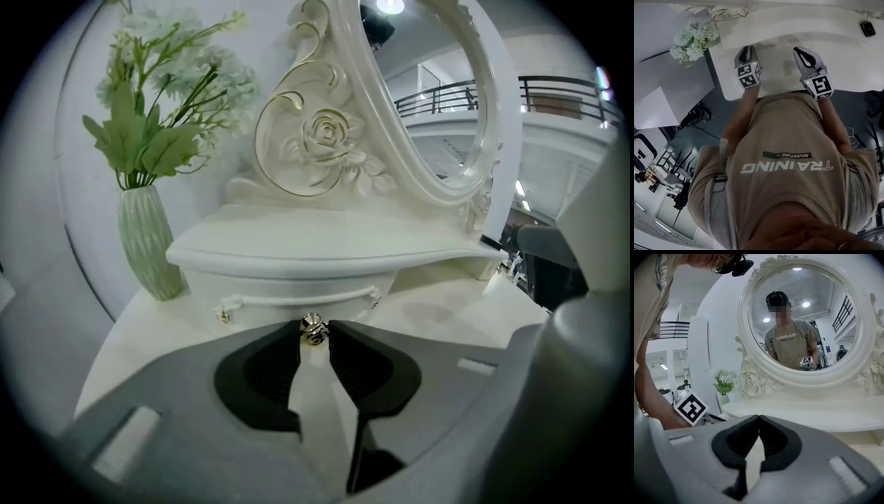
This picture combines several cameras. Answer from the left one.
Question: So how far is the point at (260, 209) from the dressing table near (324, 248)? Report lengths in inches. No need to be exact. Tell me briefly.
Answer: Around 4 inches, point to point.

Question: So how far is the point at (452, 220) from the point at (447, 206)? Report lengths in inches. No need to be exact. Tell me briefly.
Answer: Around 3 inches, point to point.

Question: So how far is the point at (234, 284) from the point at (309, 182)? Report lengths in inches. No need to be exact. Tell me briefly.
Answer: Around 6 inches, point to point.

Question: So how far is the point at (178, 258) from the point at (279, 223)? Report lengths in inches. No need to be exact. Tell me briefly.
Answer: Around 3 inches, point to point.

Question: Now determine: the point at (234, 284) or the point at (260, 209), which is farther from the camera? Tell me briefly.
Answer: the point at (260, 209)

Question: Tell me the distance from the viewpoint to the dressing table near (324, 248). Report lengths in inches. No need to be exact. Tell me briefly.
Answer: About 4 inches from the camera.

